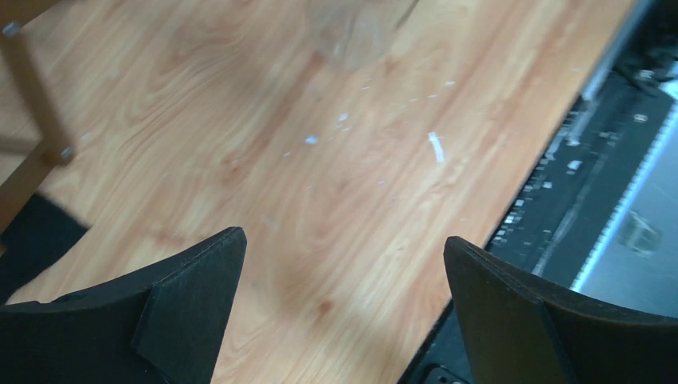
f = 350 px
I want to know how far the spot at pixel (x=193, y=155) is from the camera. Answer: ~33.2 centimetres.
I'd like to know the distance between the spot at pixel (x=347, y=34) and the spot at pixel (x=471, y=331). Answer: ~32.4 centimetres.
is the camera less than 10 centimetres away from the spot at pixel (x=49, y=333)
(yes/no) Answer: Yes.
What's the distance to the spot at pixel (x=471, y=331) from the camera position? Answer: ~11.7 centimetres.
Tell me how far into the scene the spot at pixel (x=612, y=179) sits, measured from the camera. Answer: ~41.8 centimetres.
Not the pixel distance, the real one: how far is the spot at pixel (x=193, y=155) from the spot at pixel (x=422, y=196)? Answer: ~23.8 centimetres.
